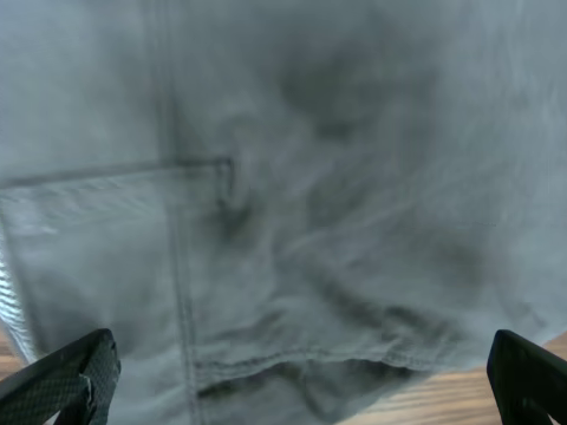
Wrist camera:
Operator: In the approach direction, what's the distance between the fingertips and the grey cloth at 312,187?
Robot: The grey cloth at 312,187: 34 millimeters.
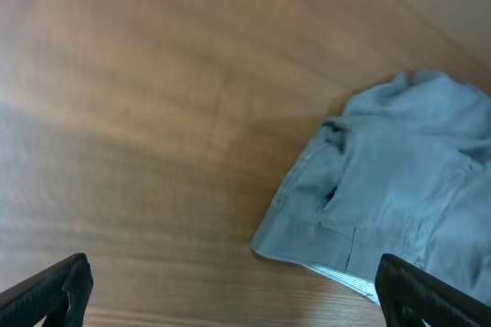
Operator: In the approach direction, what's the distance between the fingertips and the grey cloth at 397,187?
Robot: The grey cloth at 397,187: 224 millimeters.
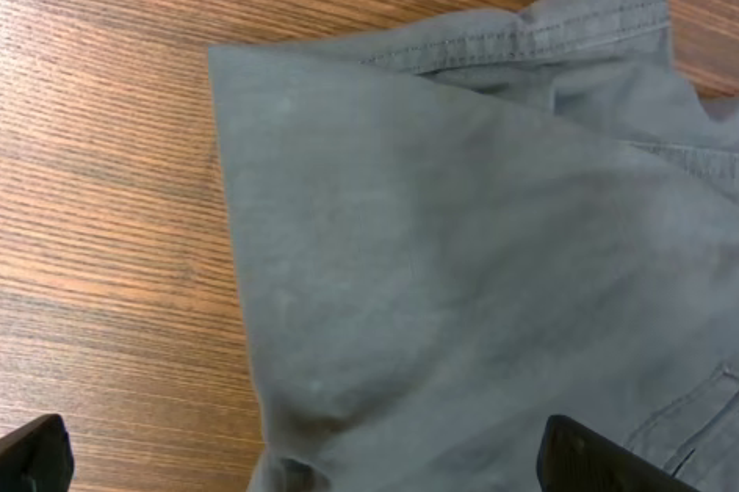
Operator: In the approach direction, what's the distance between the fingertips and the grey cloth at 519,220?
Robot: The grey cloth at 519,220: 125 millimeters.
